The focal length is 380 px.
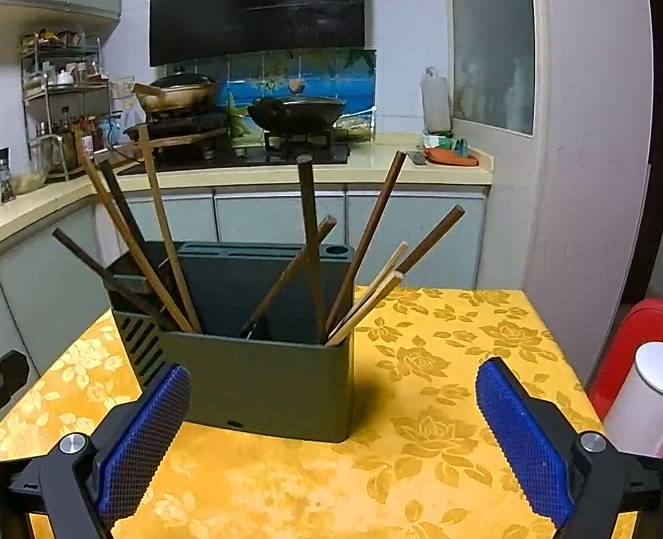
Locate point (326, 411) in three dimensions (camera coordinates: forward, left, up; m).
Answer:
(0.304, 0.004, -0.120)

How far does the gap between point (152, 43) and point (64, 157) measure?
1.857ft

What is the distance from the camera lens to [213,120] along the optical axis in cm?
121.5

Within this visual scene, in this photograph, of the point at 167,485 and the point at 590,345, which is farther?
the point at 590,345

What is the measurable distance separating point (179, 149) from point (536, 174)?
1087 mm

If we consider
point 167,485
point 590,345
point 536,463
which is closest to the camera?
point 536,463

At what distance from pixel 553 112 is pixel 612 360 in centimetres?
50.7

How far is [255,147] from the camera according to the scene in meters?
1.31

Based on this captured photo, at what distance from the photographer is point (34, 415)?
0.31 m

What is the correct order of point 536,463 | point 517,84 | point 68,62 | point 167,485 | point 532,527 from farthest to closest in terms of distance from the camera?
point 68,62, point 517,84, point 167,485, point 532,527, point 536,463

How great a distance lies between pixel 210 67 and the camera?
4.415 ft

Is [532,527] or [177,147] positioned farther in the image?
[177,147]

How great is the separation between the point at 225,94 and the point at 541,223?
1.28m

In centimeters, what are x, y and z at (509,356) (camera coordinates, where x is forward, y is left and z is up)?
(42.1, -21.8, -10.8)

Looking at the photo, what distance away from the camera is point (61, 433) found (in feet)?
0.99

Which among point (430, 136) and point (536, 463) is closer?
point (536, 463)

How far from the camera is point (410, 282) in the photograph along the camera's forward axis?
107.9cm

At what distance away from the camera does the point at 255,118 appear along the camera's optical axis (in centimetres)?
112.5

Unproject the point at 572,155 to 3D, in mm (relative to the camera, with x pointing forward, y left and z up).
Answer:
(632, -490, 229)

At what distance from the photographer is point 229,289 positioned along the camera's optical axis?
31.3 cm

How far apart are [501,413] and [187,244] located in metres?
0.30

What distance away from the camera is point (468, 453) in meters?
0.30

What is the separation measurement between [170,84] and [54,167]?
545mm
